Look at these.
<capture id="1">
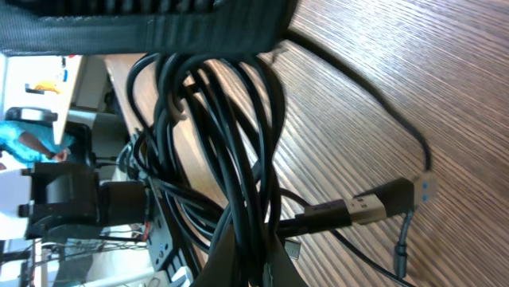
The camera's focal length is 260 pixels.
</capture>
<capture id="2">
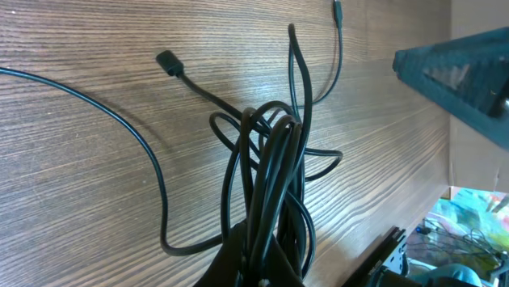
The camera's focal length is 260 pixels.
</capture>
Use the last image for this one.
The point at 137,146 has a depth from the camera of 204 millimetres.
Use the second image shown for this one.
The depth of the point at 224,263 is 65 millimetres.
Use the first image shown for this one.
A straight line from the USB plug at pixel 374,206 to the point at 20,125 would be 2458 millimetres long.
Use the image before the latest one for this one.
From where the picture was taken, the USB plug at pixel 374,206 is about 117 millimetres away.
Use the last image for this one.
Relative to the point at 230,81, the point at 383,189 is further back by 240 millimetres.
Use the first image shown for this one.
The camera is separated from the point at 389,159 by 176 millimetres.
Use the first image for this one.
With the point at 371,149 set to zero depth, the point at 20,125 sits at 1666 millimetres.
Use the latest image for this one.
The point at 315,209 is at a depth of 359 millimetres.
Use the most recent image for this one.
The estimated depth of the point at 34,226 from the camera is 166 millimetres.
